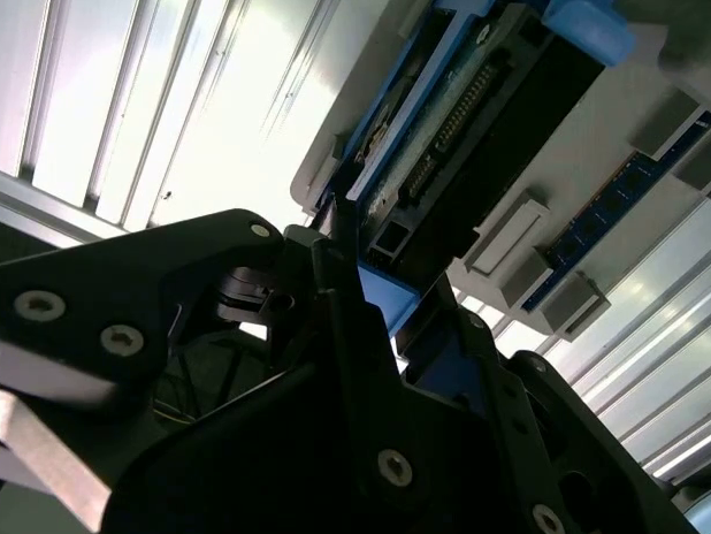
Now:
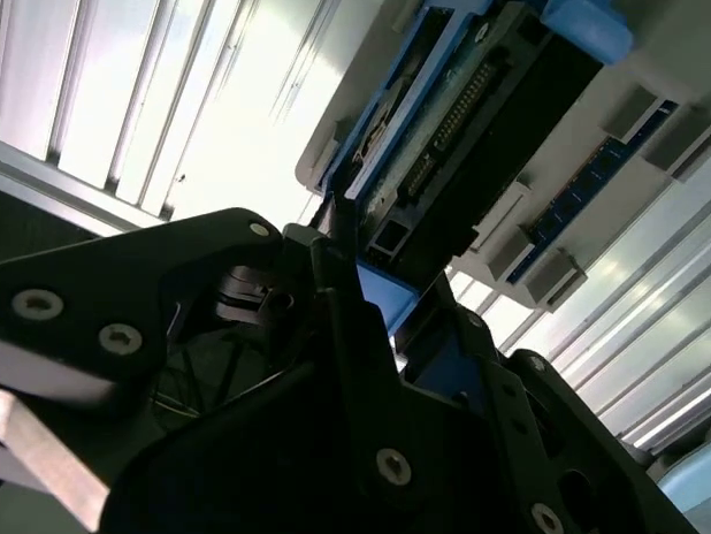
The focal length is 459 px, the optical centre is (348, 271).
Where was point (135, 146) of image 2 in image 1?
[115, 161]
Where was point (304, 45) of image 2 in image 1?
[299, 51]
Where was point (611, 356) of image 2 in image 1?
[631, 383]
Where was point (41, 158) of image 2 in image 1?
[14, 174]
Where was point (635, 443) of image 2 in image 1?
[655, 473]
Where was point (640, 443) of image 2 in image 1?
[660, 473]
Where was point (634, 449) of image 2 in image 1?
[654, 479]
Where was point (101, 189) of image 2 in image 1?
[80, 207]
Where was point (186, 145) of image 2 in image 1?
[172, 160]
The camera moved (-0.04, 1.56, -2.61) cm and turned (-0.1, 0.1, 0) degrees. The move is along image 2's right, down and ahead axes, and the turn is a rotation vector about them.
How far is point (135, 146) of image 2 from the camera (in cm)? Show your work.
In image 1: (115, 161)
Lens distortion: small
Without the rotation = (115, 161) rotated by (0.1, -0.1, 0) degrees = (114, 160)
Shift in x = 114 - 135 = -21 px
Pixels from centre = 114 - 348 = -234 px
Depth = (focal length × move right - pixels from centre × move ahead) / shift = (459 × (-0.04) - (-234) × (-2.61)) / (-21) = (-18.36 - 610.74) / (-21) = -629.1 / (-21) = 30.0 cm
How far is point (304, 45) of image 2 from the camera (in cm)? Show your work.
In image 1: (299, 51)
Lens distortion: small
Without the rotation = (299, 51) rotated by (0.1, -0.1, 0) degrees = (298, 50)
Shift in x = 298 - 304 = -6 px, too small to triangulate
Estimated depth ≈ 26.5 cm
